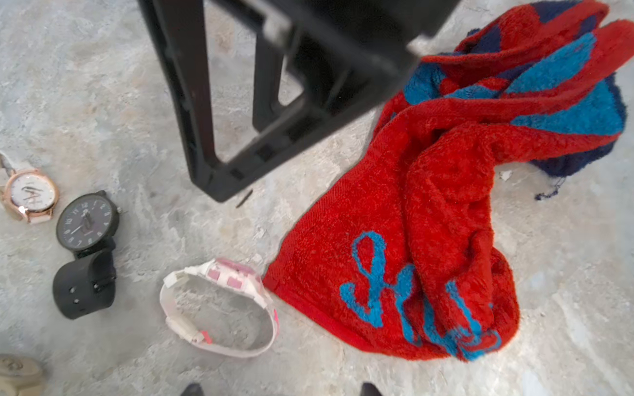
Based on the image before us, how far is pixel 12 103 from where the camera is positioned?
0.819 ft

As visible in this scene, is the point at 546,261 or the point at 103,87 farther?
the point at 103,87

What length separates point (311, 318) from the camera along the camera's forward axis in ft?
0.630

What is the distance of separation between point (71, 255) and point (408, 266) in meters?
0.221

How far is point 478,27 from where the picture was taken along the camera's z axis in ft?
0.908

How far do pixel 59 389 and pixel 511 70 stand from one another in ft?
1.053

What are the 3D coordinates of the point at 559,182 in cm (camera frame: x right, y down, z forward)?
(15.2, -0.8, 22.6)

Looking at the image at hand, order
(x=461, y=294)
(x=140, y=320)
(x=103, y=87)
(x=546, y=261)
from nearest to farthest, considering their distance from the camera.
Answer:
(x=461, y=294) → (x=140, y=320) → (x=546, y=261) → (x=103, y=87)

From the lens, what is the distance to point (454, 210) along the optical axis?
208 mm

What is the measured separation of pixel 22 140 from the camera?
0.775 ft

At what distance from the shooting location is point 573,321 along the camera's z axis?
0.199 m

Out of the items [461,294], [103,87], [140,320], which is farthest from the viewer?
[103,87]

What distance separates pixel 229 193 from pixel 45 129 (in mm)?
237

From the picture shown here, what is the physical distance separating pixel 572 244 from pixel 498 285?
6.3cm

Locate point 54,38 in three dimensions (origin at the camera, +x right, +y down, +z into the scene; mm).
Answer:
(-237, -135, 275)

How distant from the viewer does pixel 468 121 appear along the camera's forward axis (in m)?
0.203

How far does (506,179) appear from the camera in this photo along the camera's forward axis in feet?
0.757

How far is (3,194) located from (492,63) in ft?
1.059

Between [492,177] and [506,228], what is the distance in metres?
0.035

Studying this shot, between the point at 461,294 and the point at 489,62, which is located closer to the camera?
the point at 461,294

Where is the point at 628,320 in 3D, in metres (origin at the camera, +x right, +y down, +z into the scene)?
(0.172, 0.065, 0.200)

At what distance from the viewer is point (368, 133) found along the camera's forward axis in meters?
0.242

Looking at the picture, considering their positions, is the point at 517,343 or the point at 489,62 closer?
the point at 517,343
